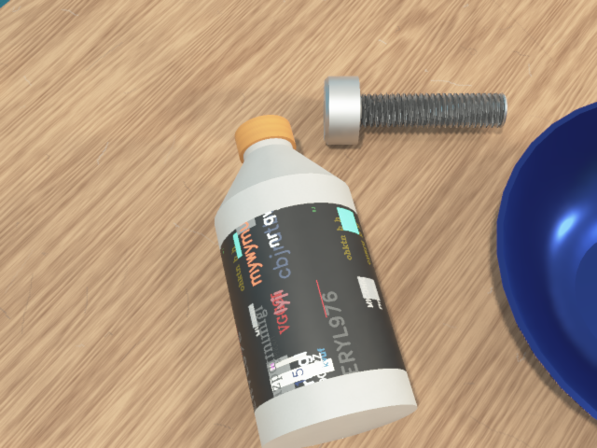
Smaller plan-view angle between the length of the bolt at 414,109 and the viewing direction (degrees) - 89 deg
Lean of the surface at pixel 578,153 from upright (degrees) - 35 deg
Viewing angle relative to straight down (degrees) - 25 deg
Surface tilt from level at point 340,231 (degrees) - 36 deg
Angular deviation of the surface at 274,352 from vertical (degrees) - 53 deg
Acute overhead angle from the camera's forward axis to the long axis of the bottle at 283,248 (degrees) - 13 deg
